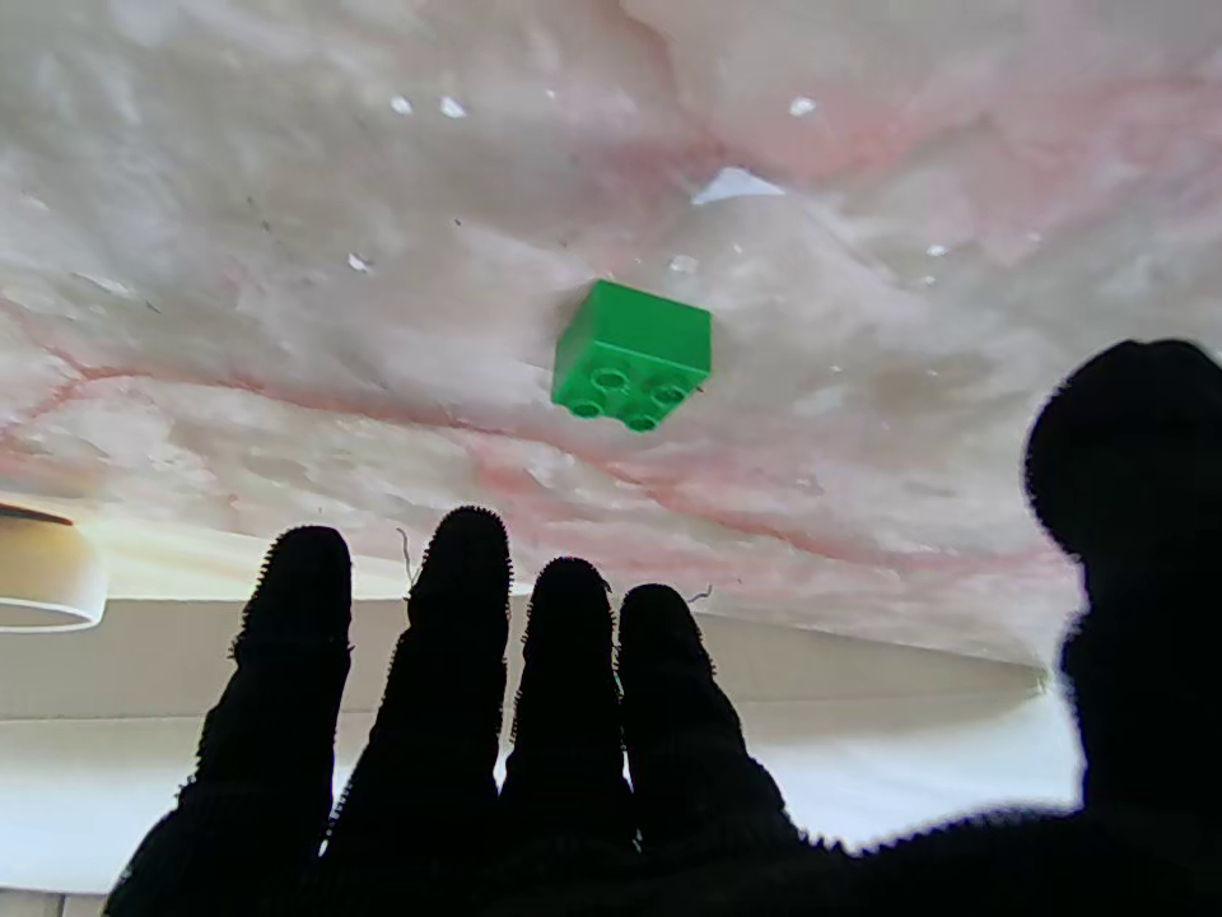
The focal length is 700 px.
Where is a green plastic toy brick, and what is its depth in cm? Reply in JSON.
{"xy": [632, 348], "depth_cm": 17.1}
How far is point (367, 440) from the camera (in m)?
0.27
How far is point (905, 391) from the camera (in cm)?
20.3
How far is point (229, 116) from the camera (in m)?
0.14
